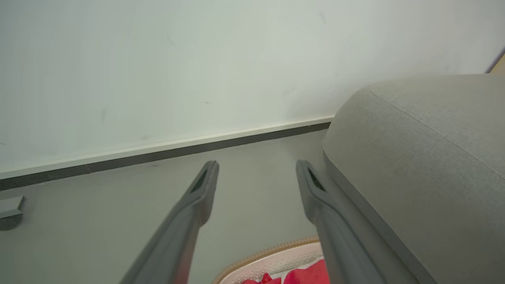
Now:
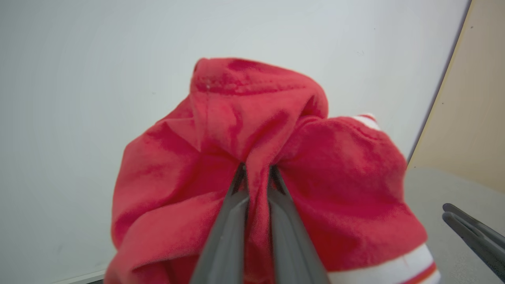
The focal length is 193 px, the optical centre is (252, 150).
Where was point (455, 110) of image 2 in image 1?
out of view
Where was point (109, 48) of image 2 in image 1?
out of view
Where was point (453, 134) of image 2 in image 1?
out of view
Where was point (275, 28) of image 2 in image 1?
out of view
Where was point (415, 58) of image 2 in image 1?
out of view
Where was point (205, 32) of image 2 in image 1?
out of view
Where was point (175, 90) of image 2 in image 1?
out of view
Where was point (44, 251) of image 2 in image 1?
[88, 120]
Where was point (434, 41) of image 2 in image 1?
out of view
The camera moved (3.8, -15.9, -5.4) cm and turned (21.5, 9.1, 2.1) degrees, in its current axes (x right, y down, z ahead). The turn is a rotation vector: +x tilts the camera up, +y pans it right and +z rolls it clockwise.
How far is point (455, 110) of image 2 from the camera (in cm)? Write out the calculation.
Match in image 1: out of view, so can't triangulate
Depth by eye ≈ 119.3 cm
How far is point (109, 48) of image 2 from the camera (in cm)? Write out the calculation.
Match in image 1: out of view, so can't triangulate
Depth by eye ≈ 40.2 cm
